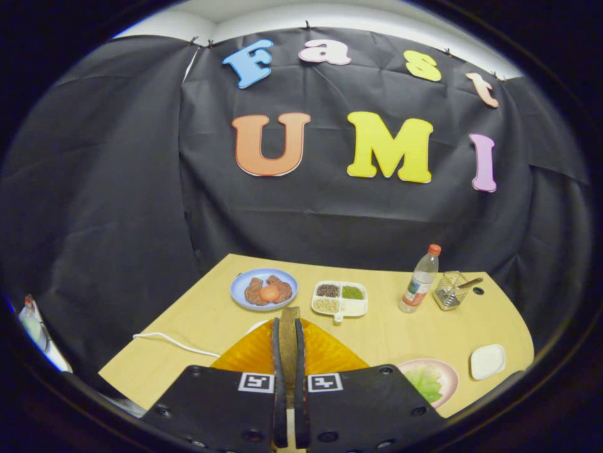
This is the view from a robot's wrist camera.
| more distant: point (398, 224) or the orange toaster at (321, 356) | Point (398, 224) |
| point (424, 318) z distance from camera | 0.448 m |
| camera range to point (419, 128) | 0.639 m |
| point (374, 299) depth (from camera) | 0.558 m |
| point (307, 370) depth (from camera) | 0.072 m |
